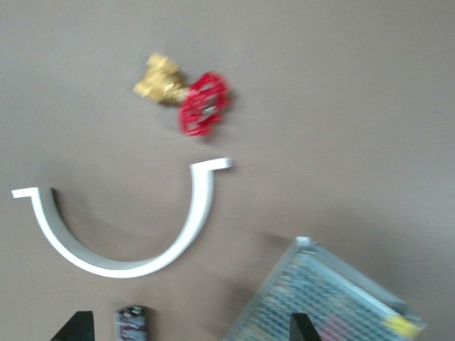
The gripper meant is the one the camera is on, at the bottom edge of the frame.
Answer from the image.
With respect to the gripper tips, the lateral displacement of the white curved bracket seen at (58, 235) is 13 cm to the left.
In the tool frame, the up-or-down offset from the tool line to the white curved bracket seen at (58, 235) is 2 cm up.
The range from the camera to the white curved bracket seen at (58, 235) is 31 cm.
